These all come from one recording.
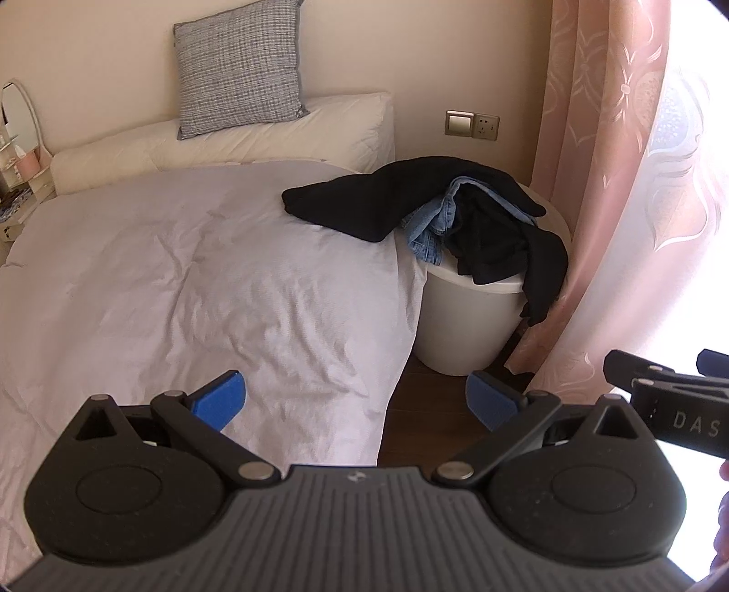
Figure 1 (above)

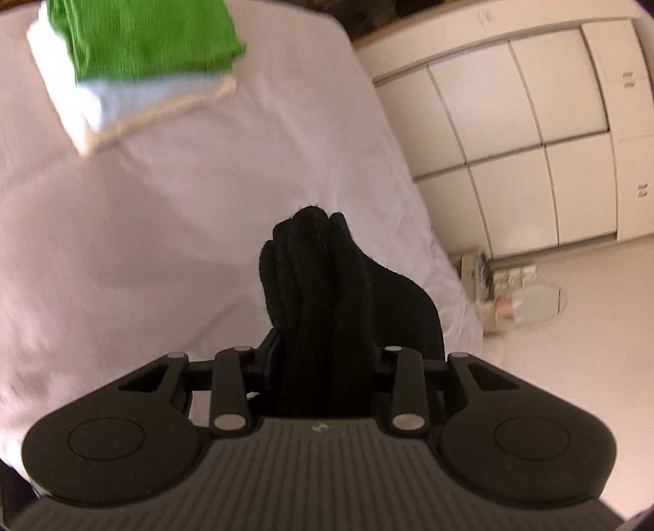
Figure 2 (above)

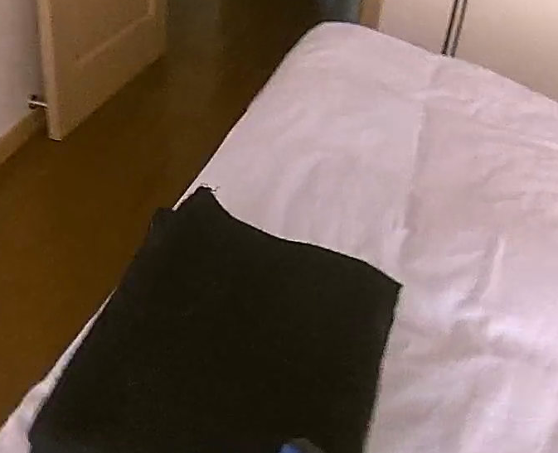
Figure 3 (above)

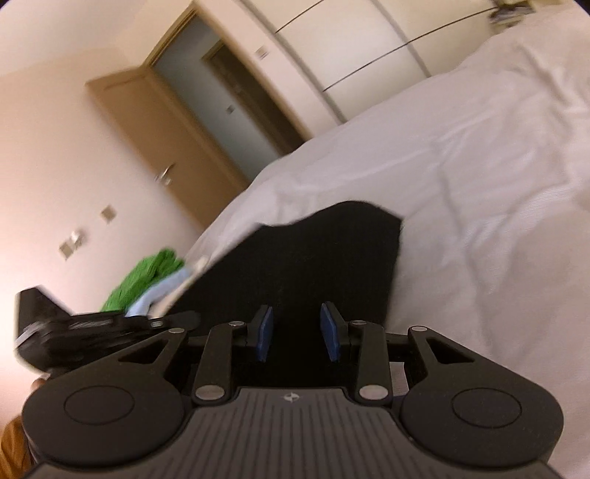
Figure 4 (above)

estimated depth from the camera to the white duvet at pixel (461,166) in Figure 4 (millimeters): 342
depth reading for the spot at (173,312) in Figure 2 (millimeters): 351
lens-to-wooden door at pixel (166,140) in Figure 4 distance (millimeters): 2018
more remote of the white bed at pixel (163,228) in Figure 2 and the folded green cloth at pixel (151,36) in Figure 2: white bed
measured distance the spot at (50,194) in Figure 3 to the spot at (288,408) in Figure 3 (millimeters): 1378
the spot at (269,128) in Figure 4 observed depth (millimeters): 3579
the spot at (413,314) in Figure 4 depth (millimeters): 214
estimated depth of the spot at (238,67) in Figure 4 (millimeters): 3016
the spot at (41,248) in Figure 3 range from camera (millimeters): 1431
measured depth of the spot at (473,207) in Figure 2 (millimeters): 2319
